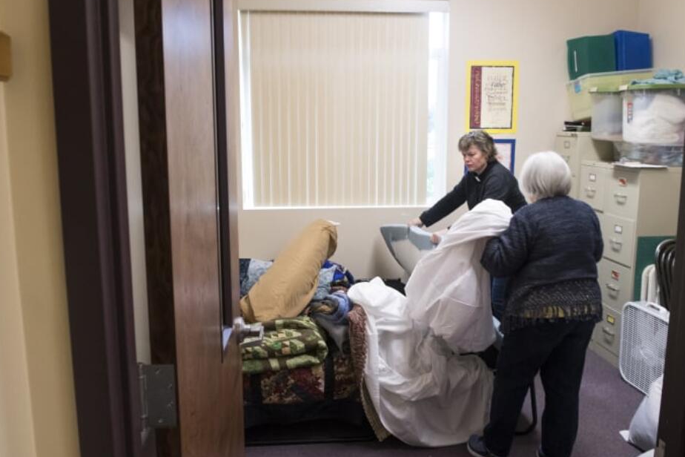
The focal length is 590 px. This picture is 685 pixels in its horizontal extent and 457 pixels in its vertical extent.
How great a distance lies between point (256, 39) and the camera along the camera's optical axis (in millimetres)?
3841

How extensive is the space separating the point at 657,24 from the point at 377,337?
2934mm

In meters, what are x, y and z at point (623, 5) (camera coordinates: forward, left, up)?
(4.04, -1.92, 1.52)

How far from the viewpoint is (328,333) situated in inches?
110

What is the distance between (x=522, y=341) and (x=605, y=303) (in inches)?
63.8

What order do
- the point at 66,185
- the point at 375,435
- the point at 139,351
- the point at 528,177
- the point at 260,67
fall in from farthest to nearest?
the point at 260,67 → the point at 375,435 → the point at 528,177 → the point at 139,351 → the point at 66,185

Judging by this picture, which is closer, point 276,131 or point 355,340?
point 355,340

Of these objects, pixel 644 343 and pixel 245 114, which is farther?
pixel 245 114

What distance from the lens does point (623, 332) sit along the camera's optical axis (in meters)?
3.34

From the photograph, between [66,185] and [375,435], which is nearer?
[66,185]

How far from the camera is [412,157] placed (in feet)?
13.4

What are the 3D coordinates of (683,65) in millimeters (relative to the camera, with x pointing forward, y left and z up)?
(3683, -2113, 1011)

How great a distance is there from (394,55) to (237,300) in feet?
9.23

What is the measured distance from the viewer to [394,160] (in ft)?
13.4

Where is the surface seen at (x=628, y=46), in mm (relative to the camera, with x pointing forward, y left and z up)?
(3895, -1879, 1198)

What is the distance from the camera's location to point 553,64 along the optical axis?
4.07 metres

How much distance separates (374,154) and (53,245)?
3.38 m

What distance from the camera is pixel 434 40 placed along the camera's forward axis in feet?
13.2

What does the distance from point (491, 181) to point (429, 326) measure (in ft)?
3.29

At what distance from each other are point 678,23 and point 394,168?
1.97 m

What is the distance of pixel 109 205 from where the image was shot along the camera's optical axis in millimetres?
763

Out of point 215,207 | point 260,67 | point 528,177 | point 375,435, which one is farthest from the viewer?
point 260,67

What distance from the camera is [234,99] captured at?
158 centimetres
